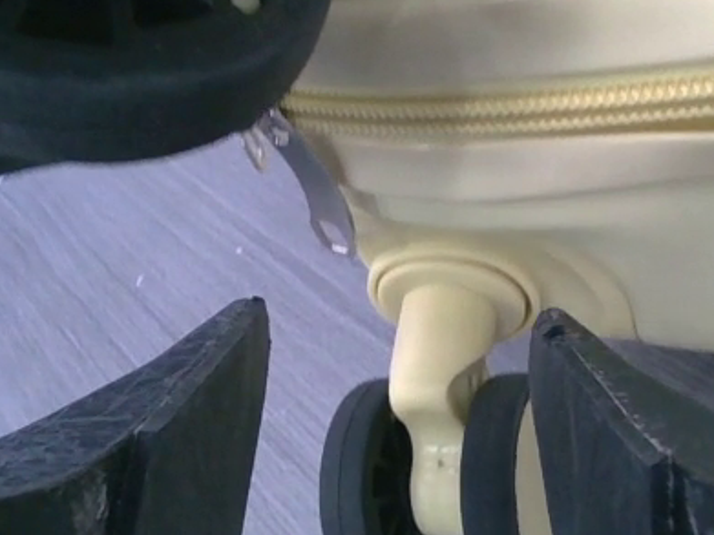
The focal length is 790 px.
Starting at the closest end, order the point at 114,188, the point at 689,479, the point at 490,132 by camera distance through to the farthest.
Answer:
the point at 689,479 < the point at 490,132 < the point at 114,188

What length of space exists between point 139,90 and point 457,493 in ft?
0.425

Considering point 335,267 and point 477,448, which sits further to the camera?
point 335,267

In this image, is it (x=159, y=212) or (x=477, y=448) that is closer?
(x=477, y=448)

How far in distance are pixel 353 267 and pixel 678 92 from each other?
260 mm

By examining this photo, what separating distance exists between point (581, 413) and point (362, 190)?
93 mm

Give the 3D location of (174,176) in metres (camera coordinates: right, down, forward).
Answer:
(-0.112, -0.057, 0.496)

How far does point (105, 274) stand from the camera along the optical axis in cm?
47.9

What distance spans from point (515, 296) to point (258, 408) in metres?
0.073

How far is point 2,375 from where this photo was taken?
1.574 ft

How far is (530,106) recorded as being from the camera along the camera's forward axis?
142mm

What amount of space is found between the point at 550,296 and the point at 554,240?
0.062 ft

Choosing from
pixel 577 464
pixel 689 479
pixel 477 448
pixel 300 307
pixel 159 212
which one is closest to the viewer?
pixel 689 479

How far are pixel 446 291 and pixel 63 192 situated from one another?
16.87 inches

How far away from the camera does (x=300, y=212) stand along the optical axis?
0.419 m

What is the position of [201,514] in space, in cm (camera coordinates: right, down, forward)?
(-2.0, 3.2, 10.4)

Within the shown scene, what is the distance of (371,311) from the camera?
0.361 meters

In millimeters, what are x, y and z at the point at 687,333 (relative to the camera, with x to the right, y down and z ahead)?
(83, 16, 192)

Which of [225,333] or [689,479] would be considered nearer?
[689,479]

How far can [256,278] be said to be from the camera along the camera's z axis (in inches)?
16.19

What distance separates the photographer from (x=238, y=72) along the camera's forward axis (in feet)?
0.283

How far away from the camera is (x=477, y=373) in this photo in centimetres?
19.0

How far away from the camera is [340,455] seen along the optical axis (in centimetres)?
18.9
